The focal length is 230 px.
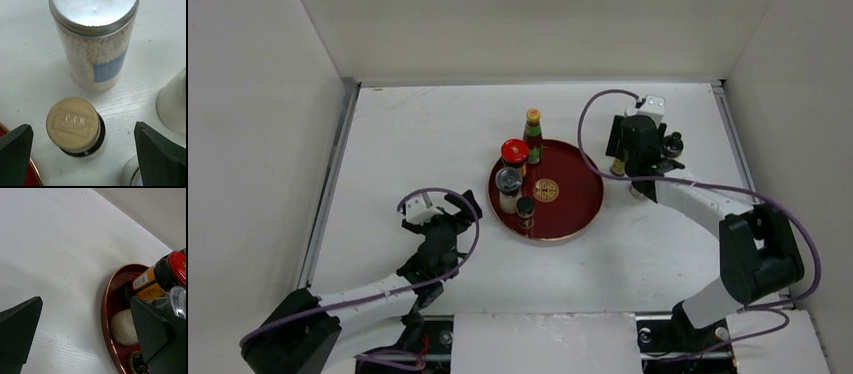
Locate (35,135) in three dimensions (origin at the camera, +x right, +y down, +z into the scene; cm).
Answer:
(-6.6, 5.0, 26.9)

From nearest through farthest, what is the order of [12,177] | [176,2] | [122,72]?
[12,177]
[122,72]
[176,2]

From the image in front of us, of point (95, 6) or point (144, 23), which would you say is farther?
point (144, 23)

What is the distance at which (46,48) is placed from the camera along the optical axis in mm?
295

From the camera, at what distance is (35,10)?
0.309 meters

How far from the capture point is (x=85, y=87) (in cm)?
26.6

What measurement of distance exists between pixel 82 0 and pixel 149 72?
0.165 m

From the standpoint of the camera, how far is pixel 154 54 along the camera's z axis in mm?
290

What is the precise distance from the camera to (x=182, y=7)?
306mm

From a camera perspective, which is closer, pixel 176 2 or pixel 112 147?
pixel 112 147

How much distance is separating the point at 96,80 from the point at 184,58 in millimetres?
125

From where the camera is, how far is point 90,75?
0.221 m

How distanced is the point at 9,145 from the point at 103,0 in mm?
98

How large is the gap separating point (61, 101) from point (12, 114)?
0.565ft

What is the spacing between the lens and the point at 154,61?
288mm

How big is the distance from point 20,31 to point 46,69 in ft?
0.207

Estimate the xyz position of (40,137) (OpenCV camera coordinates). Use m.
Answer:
(-0.061, 0.052, 0.268)

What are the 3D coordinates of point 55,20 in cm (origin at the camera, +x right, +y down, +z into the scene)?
(-2.5, -4.8, 15.5)

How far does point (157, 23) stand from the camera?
30.0 centimetres

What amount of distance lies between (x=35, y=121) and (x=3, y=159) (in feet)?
0.581

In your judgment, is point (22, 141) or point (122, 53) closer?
point (22, 141)

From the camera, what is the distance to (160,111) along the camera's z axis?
26.3 centimetres

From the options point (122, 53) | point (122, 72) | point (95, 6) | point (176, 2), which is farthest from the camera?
point (176, 2)
